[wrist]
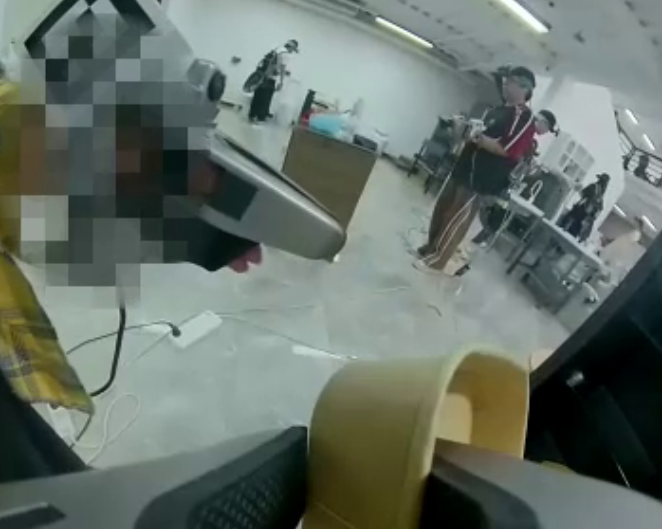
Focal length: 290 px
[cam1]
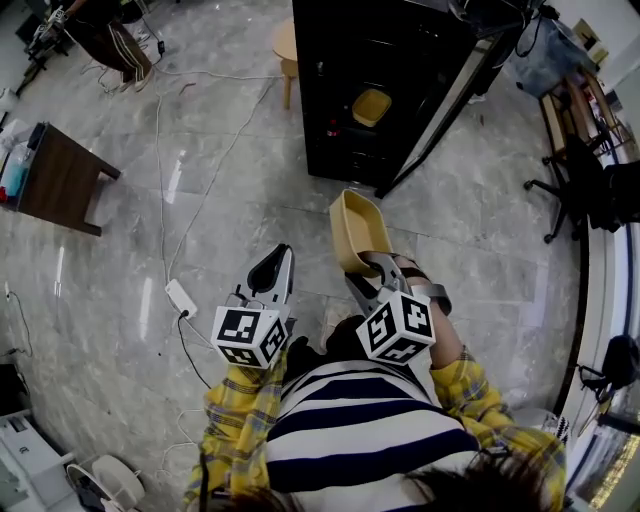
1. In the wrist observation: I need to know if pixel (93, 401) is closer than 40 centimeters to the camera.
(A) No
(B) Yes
A
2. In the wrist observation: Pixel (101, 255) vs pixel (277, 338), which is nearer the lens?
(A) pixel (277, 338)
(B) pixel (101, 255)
B
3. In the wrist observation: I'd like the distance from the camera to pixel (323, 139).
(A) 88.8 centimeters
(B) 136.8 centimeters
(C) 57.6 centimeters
B
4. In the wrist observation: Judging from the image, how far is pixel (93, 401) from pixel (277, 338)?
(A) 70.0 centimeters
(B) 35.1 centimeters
A
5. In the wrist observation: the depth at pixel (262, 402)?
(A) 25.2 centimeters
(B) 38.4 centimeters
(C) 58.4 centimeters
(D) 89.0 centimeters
D
